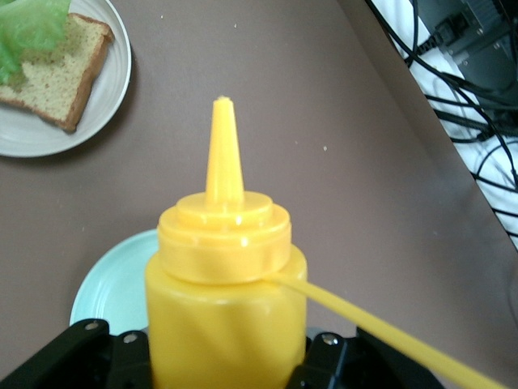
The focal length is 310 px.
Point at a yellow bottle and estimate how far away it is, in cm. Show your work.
Pixel: (227, 328)
Edge pixels: (159, 243), (290, 243)
Size in pixels = 290 − 159 = 131 px
Physical size ≈ 3.8 cm
Depth = focal length × physical size / size in pixels = 310 × 3.8 / 131 = 9.0 cm
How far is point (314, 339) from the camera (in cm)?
10.9
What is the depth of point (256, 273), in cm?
8.4
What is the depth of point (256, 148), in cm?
36.1
